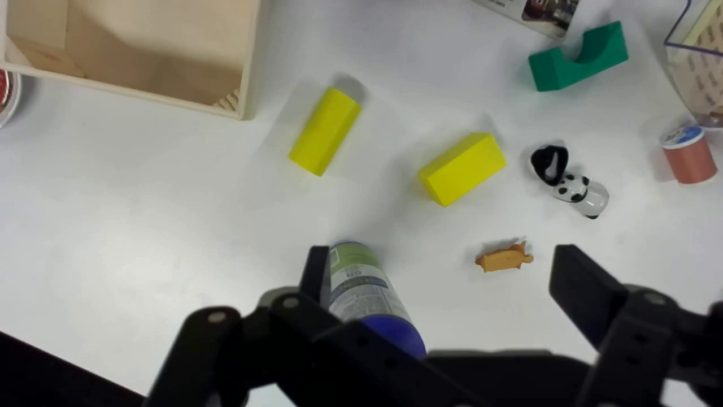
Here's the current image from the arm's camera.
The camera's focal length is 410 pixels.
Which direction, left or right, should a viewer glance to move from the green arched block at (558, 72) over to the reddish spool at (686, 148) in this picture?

right

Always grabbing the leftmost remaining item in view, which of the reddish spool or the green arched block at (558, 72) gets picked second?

the reddish spool

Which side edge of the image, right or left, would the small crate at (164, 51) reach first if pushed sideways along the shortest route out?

left

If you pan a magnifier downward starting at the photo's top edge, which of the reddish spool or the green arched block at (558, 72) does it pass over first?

the green arched block

